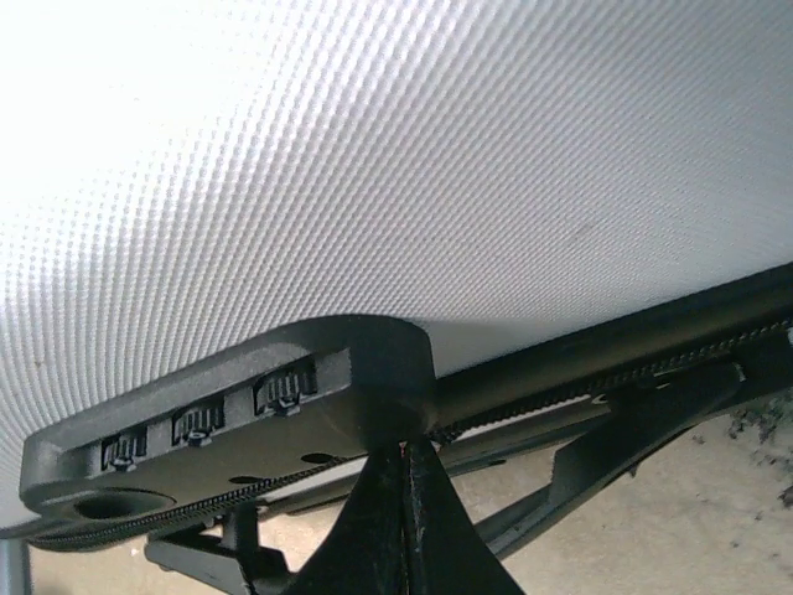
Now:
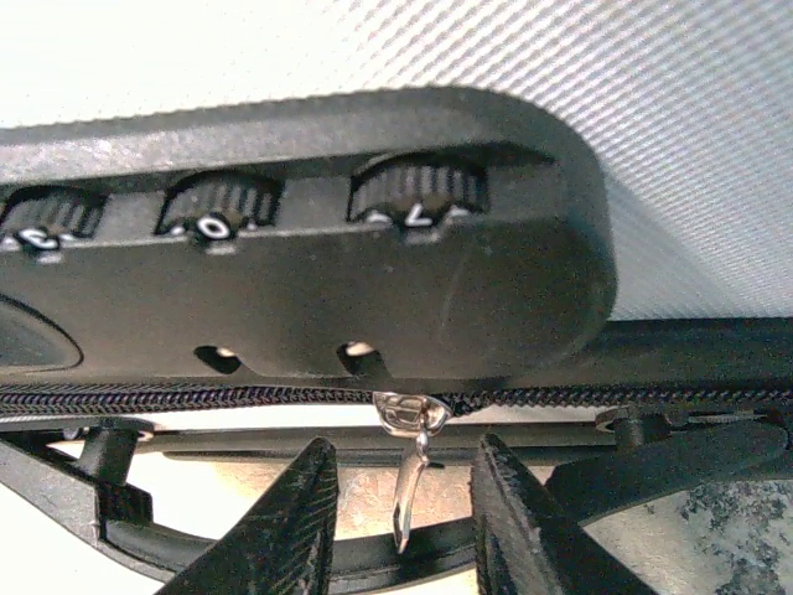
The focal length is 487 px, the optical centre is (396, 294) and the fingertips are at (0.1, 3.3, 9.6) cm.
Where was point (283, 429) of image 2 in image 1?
[346, 478]
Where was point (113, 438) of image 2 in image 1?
[239, 518]
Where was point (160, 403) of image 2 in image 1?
[237, 497]
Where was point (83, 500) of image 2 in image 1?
[233, 569]
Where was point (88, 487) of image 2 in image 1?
[233, 560]
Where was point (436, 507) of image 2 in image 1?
[513, 490]
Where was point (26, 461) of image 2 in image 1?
[188, 552]
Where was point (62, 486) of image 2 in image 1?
[216, 564]
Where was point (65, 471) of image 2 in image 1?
[215, 552]
